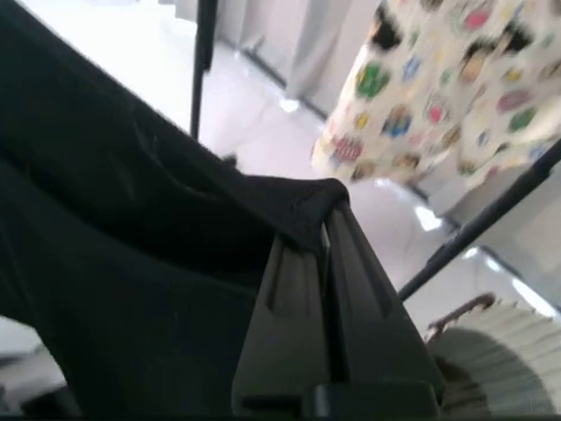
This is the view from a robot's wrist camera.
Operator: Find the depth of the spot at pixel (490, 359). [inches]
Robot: approx. 34.6 in
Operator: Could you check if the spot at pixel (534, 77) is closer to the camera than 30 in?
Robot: yes
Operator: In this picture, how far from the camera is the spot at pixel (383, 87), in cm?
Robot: approx. 52.9 cm
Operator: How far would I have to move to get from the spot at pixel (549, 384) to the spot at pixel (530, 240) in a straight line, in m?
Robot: approx. 0.611 m
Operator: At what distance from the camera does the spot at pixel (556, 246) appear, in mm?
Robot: approx. 1219 mm
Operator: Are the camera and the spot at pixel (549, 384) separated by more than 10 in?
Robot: yes
